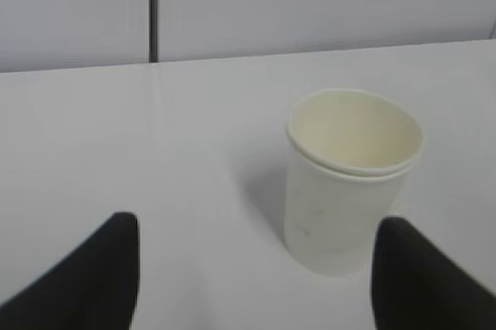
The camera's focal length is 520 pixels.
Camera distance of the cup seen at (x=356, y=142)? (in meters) 0.300 m
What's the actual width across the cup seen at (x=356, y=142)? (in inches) 2.3 in
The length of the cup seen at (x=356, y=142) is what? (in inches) 4.1 in
